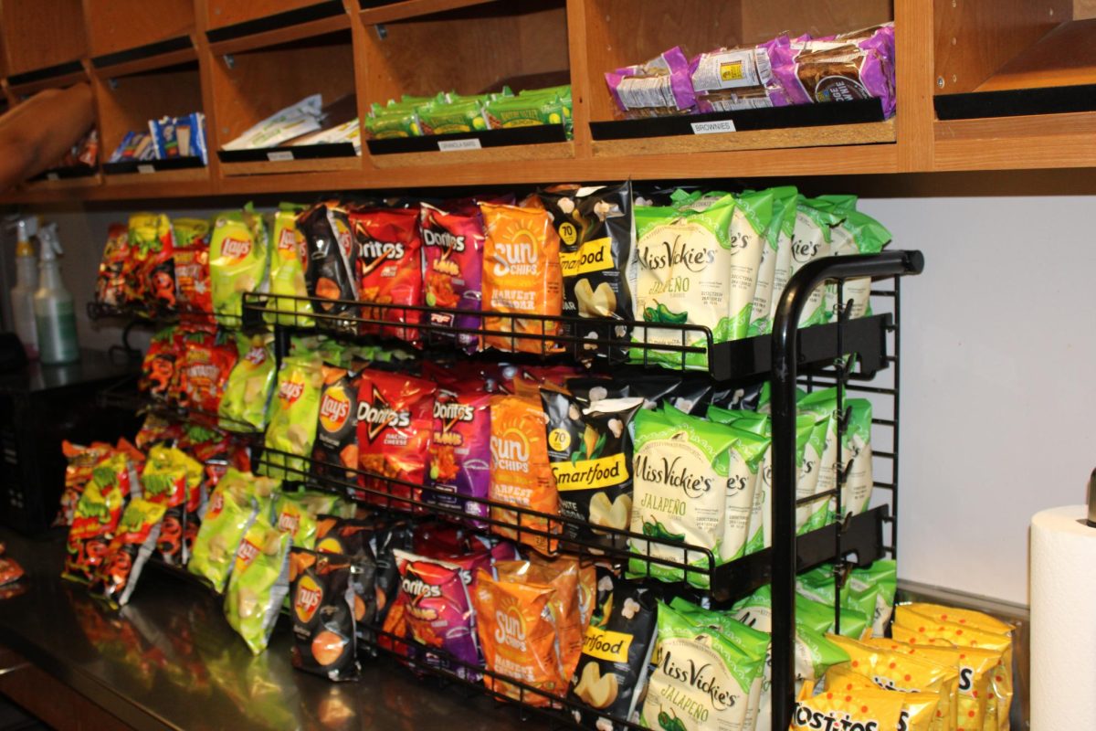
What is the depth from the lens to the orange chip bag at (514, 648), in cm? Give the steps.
Edge pixels: (516, 581), (532, 706)
Physical span parallel to the image plane ≈ 19.5 cm
Span in pixels = √((532 - 516)² + (706 - 581)²) = 126 px
Focal length ≈ 1020 px
Distance = focal length × physical span / span in pixels = 1020 × 19.5 / 126 = 157.9 cm
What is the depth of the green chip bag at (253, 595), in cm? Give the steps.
Edge pixels: (287, 532), (249, 649)
Physical span parallel to the image plane ≈ 23.9 cm
Span in pixels = √((287 - 249)² + (649 - 532)²) = 123 px
Distance = focal length × physical span / span in pixels = 1020 × 23.9 / 123 = 198.2 cm
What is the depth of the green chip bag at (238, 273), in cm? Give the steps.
Edge pixels: (236, 210), (236, 326)
Physical span parallel to the image plane ≈ 24.0 cm
Span in pixels = 326 - 210 = 116 px
Distance = focal length × physical span / span in pixels = 1020 × 24.0 / 116 = 211.0 cm
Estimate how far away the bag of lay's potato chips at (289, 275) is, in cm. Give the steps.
Edge pixels: (290, 209), (289, 325)
Physical span parallel to the image plane ≈ 22.9 cm
Span in pixels = √((290 - 289)² + (325 - 209)²) = 116 px
Distance = focal length × physical span / span in pixels = 1020 × 22.9 / 116 = 201.4 cm
